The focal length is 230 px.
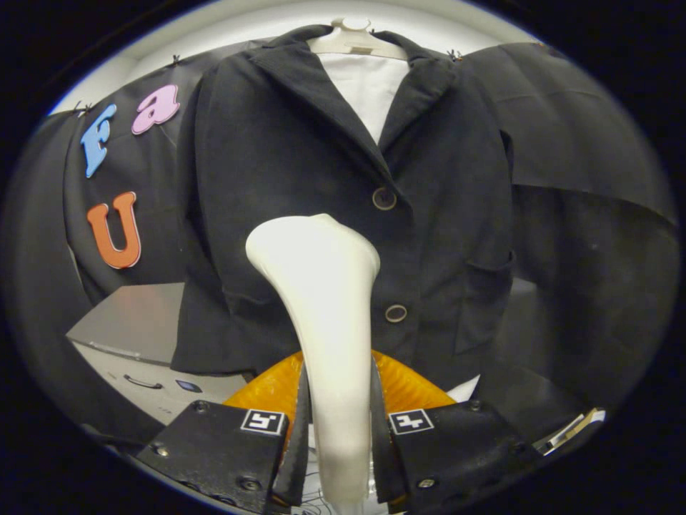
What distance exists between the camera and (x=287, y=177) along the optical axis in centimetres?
19.4

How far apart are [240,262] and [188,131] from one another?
0.698ft

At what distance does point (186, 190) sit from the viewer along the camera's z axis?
222 millimetres

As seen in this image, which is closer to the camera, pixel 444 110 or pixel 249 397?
pixel 249 397

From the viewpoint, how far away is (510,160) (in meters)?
0.238

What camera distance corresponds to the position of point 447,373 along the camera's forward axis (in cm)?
26.2

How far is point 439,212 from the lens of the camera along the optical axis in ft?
0.712

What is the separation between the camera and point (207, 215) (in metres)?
0.200

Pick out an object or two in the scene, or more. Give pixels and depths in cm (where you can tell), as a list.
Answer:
- white garment steamer [326,315]
- dark blazer [336,200]: 20.3 cm
- grey cabinet [129,336]
- pale hanger [354,41]

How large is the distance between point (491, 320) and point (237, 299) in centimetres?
32.3

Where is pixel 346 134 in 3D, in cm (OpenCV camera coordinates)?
(0.3, -12.2, 17.4)

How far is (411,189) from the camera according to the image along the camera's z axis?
20.9 cm

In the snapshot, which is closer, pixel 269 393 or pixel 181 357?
pixel 269 393

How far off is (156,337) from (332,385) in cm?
37.6

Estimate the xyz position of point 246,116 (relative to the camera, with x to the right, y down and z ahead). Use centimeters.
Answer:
(-9.7, -16.4, 17.5)

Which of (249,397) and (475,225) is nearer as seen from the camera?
(249,397)

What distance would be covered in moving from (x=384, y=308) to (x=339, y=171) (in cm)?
15.2

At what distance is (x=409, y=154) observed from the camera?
0.200 m
